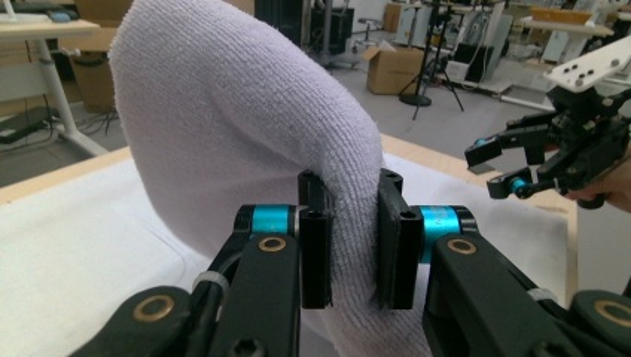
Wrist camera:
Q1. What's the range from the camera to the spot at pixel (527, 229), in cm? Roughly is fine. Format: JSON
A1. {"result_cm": 37}

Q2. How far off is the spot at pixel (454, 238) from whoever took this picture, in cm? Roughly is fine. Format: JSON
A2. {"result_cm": 7}

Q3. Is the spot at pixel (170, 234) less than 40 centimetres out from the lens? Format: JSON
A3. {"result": true}

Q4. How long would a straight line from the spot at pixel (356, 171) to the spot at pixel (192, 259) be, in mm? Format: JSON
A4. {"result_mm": 251}

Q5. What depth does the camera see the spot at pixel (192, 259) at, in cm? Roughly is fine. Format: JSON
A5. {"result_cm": 29}

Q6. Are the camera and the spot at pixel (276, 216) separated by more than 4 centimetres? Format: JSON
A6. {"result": true}

